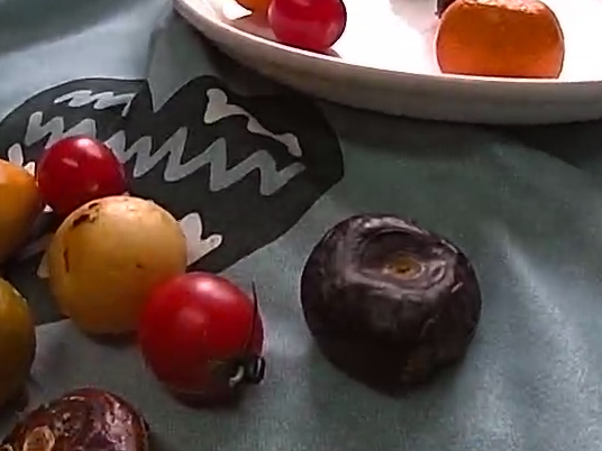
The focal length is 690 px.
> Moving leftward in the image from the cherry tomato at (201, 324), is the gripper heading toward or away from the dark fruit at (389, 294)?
away from
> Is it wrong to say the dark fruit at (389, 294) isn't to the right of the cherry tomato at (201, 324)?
yes
